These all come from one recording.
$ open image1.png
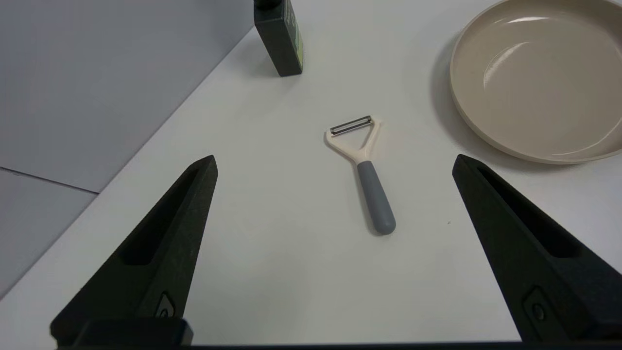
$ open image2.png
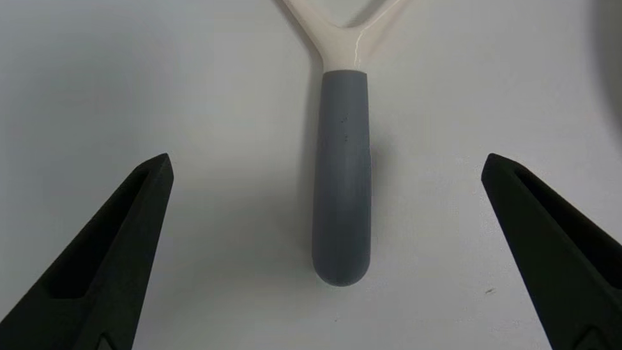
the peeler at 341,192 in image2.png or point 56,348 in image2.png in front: Point 56,348 in image2.png
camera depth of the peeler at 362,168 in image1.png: 36 centimetres
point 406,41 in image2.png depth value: 18 centimetres
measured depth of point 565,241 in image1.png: 8 centimetres
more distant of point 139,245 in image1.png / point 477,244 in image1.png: Point 477,244 in image1.png
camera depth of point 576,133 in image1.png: 34 centimetres
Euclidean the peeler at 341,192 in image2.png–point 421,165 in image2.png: 4 centimetres
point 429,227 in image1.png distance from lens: 34 centimetres
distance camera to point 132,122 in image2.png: 18 centimetres
